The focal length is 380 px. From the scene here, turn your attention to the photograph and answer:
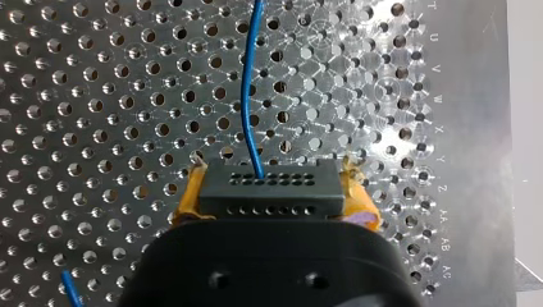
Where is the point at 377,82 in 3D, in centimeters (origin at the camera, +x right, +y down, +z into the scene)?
(7.2, -5.1, 25.9)

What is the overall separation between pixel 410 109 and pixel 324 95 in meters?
0.059

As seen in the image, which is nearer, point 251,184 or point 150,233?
point 251,184

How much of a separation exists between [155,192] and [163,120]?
4.9cm

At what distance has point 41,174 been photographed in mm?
259

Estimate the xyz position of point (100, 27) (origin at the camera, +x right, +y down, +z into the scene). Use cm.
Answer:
(-11.1, -8.5, 25.1)

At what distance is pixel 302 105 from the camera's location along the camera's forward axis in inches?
10.20

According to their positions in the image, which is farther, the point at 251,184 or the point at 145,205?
the point at 145,205

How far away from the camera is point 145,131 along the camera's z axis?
0.256m

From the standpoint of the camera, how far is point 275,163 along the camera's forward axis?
0.264m

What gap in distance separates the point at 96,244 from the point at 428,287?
0.232m

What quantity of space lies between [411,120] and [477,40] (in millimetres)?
68

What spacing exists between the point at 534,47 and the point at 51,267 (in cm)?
36.8

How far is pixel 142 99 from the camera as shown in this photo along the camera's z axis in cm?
25.5

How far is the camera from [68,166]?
0.258 m

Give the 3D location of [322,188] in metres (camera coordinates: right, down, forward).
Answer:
(0.015, 0.009, 0.113)

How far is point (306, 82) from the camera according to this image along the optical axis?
258 millimetres

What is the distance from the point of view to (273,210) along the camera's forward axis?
112 millimetres

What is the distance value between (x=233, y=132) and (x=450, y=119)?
14.7cm

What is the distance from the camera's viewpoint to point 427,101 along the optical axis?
260mm
